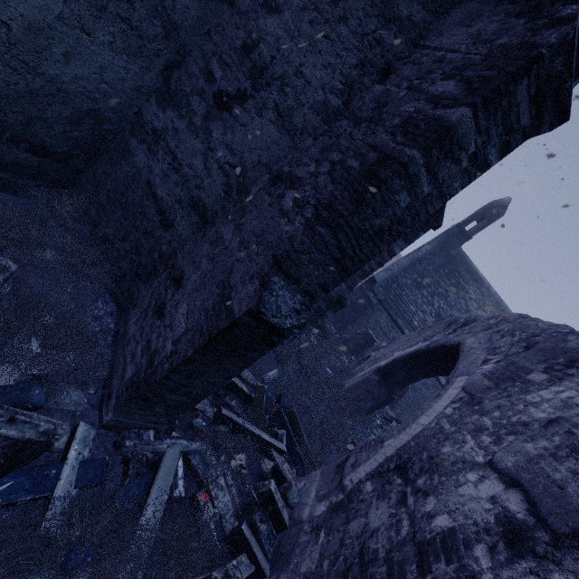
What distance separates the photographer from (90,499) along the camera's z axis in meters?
2.21

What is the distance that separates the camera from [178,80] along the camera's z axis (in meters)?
3.71

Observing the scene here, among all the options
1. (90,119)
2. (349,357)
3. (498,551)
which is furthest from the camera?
(349,357)

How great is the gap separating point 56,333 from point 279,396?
11.7ft

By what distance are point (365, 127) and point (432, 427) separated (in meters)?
3.50

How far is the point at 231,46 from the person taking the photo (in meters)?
3.50

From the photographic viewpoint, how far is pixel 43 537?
1.87 m

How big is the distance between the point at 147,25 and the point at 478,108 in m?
3.45

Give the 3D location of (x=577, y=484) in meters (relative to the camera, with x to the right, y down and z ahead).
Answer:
(1.86, 1.26, 1.87)

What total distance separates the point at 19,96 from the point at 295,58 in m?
2.93

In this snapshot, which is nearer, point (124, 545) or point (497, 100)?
point (497, 100)

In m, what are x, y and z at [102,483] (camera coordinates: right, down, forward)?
(-1.63, 1.70, 2.53)

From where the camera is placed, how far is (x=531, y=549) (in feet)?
5.59

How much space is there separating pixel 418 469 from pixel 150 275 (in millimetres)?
3953

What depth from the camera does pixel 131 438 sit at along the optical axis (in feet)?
9.57

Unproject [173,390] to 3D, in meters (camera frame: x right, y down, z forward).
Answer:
(-1.14, 0.99, 2.83)

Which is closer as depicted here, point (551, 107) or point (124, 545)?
point (551, 107)

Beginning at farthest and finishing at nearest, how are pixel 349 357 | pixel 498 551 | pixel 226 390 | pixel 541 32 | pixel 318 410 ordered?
pixel 349 357, pixel 318 410, pixel 226 390, pixel 541 32, pixel 498 551

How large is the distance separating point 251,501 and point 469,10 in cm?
580

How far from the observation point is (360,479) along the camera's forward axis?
3.50m

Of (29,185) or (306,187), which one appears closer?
(306,187)

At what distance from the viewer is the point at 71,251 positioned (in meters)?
3.71

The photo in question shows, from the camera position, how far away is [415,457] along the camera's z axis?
3.22 meters
